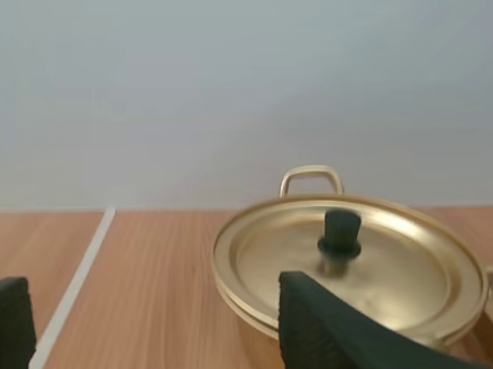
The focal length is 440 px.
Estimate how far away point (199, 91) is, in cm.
44.6
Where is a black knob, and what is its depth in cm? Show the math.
Position in the image: (341, 224)
Edge pixels: (339, 209), (339, 258)
Apparent span = 258 − 209 = 49 px
Real span ≈ 3.1 cm
Distance = focal length × real span / apparent span = 440 × 3.1 / 49 = 27.8 cm
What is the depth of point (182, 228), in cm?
47.1
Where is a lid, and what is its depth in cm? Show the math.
Position in the image: (376, 252)
Edge pixels: (215, 244), (476, 261)
Apparent span = √((476 − 215)² + (261 − 244)²) = 262 px
Real span ≈ 16.8 cm
Distance = focal length × real span / apparent span = 440 × 16.8 / 262 = 28.2 cm
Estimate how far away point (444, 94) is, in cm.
43.1
